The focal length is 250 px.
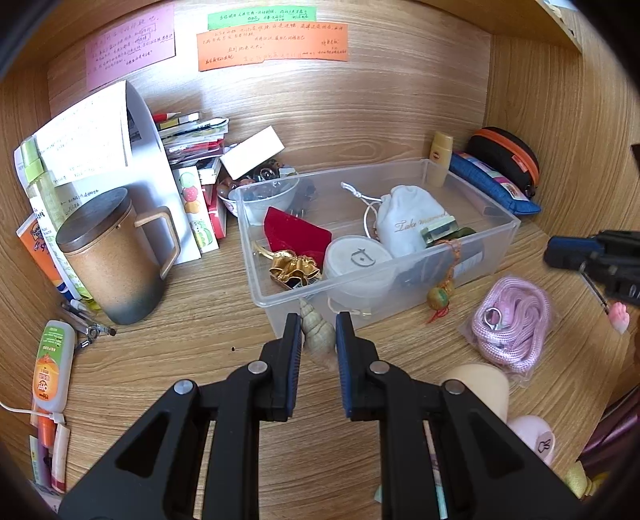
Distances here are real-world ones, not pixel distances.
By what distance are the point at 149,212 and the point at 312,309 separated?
0.177 metres

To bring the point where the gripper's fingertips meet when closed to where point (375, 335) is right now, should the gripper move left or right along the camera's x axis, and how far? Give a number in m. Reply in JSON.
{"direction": "right", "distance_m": 0.047}

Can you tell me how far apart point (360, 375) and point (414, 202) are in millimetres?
225

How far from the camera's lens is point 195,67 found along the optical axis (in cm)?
21.8

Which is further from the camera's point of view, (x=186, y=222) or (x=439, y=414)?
(x=186, y=222)

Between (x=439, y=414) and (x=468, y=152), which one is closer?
(x=439, y=414)

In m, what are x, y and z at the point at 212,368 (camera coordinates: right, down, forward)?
(-0.087, 0.089, 0.171)

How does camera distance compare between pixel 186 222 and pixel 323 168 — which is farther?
pixel 323 168

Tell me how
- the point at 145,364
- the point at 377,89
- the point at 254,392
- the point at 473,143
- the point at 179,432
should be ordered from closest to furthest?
the point at 179,432
the point at 254,392
the point at 145,364
the point at 377,89
the point at 473,143

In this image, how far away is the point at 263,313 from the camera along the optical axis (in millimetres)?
214

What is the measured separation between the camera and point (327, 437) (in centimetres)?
13.3

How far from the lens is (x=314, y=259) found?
8.90 inches

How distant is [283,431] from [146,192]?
0.245m

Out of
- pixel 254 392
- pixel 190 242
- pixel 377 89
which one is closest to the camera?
pixel 254 392

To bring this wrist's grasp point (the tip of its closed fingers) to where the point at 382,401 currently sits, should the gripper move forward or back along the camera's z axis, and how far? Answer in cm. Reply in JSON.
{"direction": "back", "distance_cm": 6.4}

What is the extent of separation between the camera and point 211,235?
269 millimetres

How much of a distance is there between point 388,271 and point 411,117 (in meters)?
0.343

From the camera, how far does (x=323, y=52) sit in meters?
0.254

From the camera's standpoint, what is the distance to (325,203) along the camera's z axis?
293 mm

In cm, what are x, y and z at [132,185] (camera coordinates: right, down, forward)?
(-18.8, -7.4, 18.5)

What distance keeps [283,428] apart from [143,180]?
0.248 m

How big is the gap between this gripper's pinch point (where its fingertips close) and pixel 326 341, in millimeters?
17

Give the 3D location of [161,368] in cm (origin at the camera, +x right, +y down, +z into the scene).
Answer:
(-13.8, 9.5, 16.5)

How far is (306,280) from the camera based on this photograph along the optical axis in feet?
0.693

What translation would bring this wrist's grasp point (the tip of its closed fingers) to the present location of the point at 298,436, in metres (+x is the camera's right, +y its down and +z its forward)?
(-0.014, 0.085, 0.004)

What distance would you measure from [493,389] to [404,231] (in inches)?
6.83

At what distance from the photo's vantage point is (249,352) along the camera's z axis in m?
0.184
